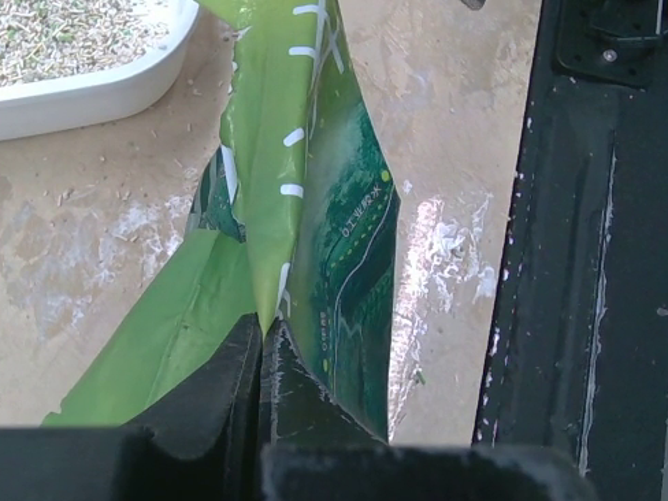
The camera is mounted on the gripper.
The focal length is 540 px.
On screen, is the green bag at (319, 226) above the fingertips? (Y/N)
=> Y
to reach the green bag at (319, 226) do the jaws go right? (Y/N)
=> Y
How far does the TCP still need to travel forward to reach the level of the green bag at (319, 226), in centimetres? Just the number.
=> 5.1
